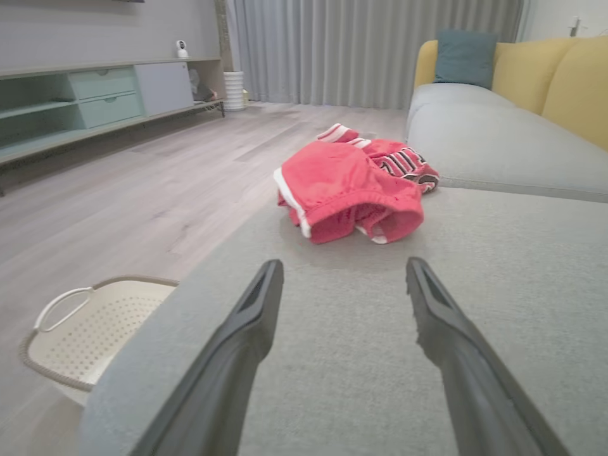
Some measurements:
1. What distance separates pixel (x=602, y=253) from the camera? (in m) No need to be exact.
approx. 0.29 m
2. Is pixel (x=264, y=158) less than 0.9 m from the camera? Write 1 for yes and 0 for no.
0
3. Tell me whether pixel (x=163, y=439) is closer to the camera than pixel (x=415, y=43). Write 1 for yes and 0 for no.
1
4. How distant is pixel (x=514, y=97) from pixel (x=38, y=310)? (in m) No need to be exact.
approx. 2.35 m
